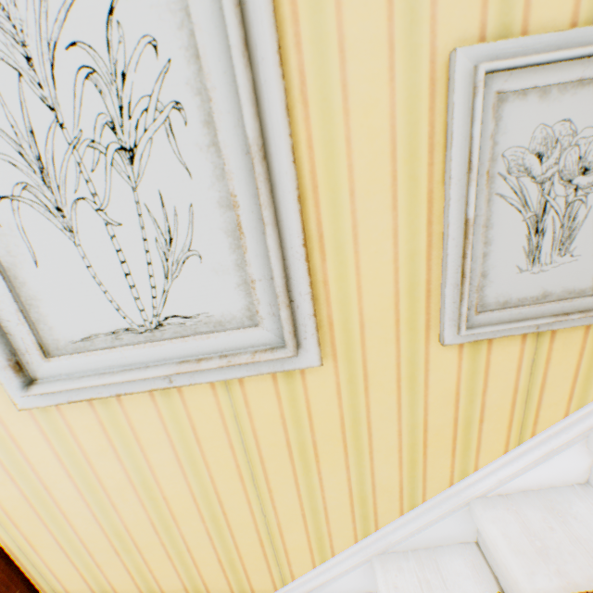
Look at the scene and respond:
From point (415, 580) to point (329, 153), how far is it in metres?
1.32

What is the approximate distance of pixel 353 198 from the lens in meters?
0.61

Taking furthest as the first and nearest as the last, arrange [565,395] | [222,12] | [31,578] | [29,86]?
[31,578] > [565,395] > [29,86] > [222,12]

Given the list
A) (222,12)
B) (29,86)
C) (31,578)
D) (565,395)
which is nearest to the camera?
(222,12)

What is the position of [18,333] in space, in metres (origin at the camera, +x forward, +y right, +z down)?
(0.65, -0.61, 0.08)

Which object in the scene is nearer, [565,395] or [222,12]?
[222,12]

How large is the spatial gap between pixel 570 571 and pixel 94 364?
4.28 feet

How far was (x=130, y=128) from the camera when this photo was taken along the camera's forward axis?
53 cm

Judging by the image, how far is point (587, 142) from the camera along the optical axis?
1.91 feet

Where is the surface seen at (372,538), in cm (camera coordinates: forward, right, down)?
(103, 26, 84)

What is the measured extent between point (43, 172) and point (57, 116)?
11 centimetres

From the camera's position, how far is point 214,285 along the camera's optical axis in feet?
2.13

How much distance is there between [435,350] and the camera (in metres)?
0.76

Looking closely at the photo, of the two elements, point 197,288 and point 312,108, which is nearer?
point 312,108

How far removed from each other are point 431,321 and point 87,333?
811mm

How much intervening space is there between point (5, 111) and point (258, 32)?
1.51 feet

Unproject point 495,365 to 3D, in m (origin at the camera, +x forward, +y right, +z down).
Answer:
(0.78, 0.53, 0.18)

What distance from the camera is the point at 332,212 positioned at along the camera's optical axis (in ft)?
2.04

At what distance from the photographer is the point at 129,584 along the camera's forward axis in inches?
42.2

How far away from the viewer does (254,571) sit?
1075 millimetres

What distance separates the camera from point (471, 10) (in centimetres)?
51

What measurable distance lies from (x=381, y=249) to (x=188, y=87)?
0.48 m
